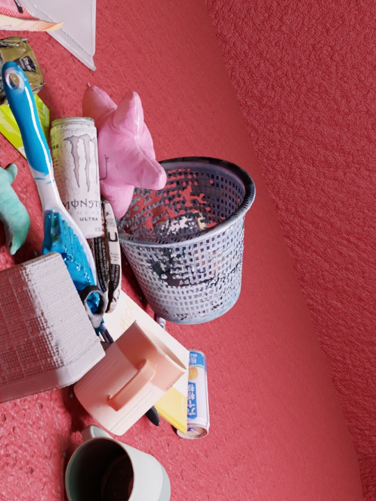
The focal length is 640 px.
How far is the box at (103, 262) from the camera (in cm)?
83.8
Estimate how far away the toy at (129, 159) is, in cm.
85.4
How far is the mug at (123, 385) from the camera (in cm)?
70.9
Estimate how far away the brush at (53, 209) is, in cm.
68.8
